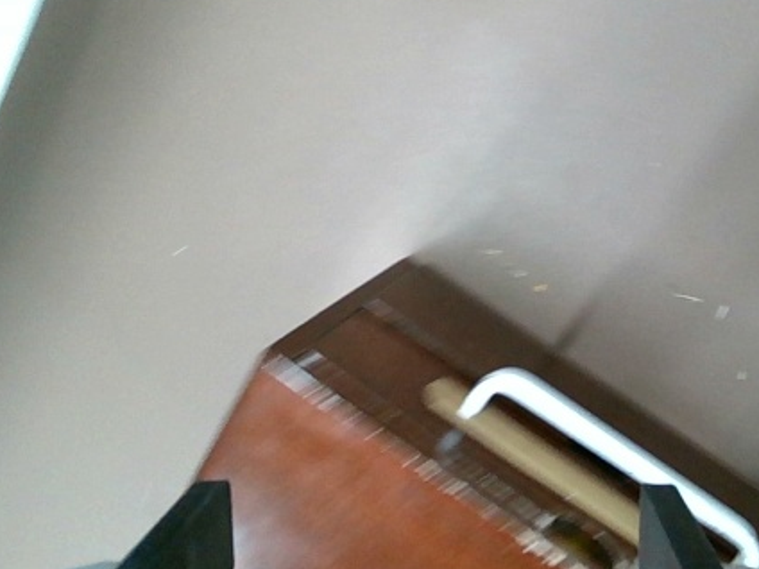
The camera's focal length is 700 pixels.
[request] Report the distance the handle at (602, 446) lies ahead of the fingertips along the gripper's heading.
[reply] 17.1cm forward.
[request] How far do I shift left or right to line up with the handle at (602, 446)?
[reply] Roughly 6.9cm to the right for the handle at (602, 446).
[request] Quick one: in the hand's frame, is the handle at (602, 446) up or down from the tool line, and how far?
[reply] The up/down move of the end effector in its own frame that lines it up with the handle at (602, 446) is 5.5cm down.
